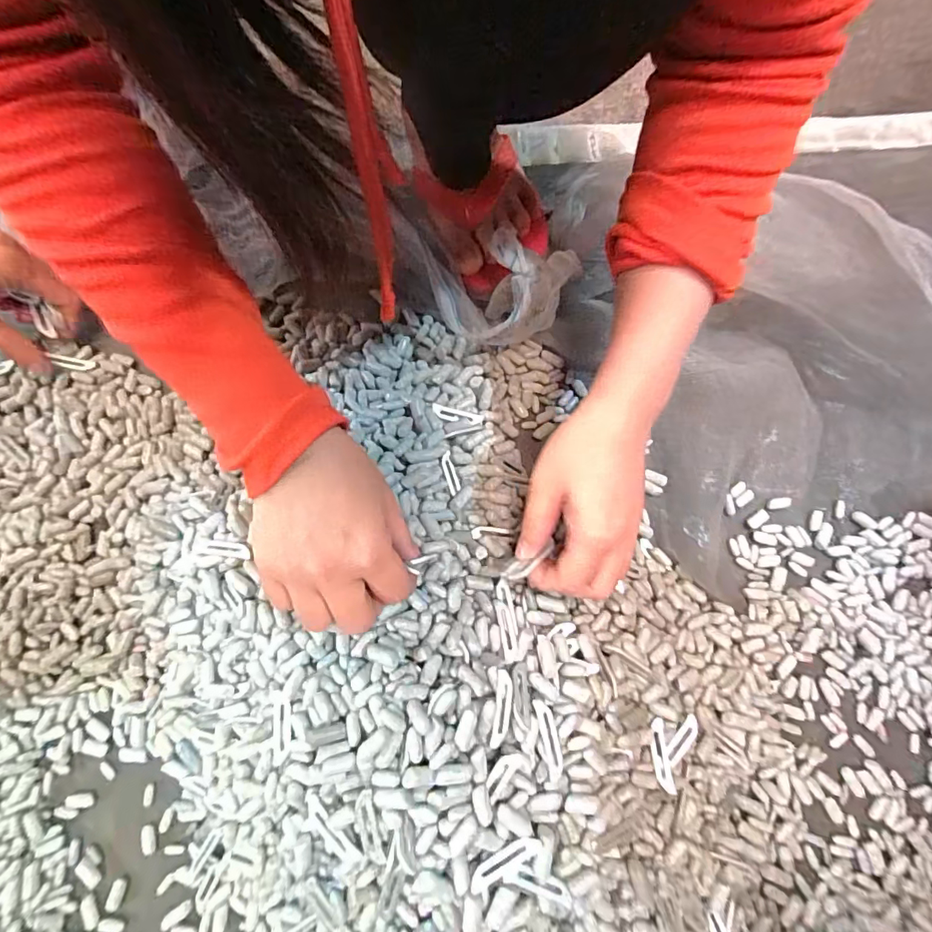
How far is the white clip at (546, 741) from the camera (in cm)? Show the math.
Endpoints: (540, 700), (556, 782)
True size ≈ 4.7 cm
Size in pixels = √((556 − 540)² + (782 − 700)²) = 84 px
Focal length ≈ 480 px
Distance from the camera = focal length × true size ÷ size in pixels = 480 × 4.7 ÷ 84 = 26.9 cm
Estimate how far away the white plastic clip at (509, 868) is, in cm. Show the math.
Endpoints: (471, 889), (538, 839)
True size ≈ 4.3 cm
Size in pixels = √((538 − 471)² + (889 − 839)²) = 84 px
Distance from the camera = focal length × true size ÷ size in pixels = 480 × 4.3 ÷ 84 = 24.6 cm
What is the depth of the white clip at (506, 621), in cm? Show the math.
Endpoints: (500, 580), (513, 663)
True size ≈ 5.5 cm
Size in pixels = √((513 − 500)² + (663 − 580)²) = 84 px
Distance from the camera = focal length × true size ÷ size in pixels = 480 × 5.5 ÷ 84 = 31.4 cm
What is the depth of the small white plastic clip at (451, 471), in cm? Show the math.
Endpoints: (443, 454), (456, 493)
True size ≈ 3.1 cm
Size in pixels = √((456 − 443)² + (493 − 454)²) = 41 px
Distance from the camera = focal length × true size ÷ size in pixels = 480 × 3.1 ÷ 41 = 36.3 cm
